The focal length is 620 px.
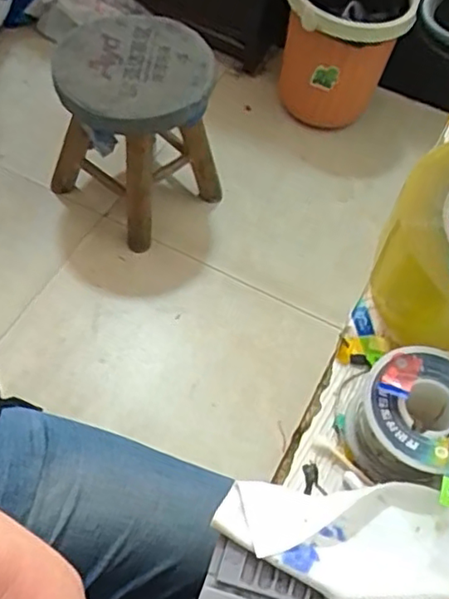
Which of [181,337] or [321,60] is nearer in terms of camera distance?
[181,337]

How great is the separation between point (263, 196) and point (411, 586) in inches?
46.50

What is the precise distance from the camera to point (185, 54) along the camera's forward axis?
105.8 centimetres

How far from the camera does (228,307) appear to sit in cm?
120.0

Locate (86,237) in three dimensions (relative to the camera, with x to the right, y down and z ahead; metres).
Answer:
(-0.261, -0.117, 1.205)

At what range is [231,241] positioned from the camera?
4.193ft

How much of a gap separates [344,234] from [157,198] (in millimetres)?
395

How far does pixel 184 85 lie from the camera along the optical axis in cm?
102.6

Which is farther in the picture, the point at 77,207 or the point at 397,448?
the point at 77,207

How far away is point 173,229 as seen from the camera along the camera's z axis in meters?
1.257

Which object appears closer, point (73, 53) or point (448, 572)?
point (448, 572)

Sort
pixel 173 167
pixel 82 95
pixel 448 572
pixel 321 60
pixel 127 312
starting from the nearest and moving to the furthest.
pixel 448 572
pixel 82 95
pixel 127 312
pixel 173 167
pixel 321 60

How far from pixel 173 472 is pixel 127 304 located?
0.671 metres

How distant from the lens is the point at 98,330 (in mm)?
1113

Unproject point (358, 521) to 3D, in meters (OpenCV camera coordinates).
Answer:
(0.052, 0.087, 0.237)

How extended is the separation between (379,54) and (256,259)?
557 mm

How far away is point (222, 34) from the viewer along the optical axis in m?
1.515

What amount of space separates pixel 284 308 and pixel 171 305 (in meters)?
0.220

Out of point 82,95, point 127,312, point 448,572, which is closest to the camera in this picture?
point 448,572

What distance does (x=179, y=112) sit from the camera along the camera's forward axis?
102.0 cm

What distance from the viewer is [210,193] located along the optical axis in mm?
1295

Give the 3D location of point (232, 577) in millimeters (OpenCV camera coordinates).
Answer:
(3, 104, 226)

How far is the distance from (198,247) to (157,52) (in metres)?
0.367
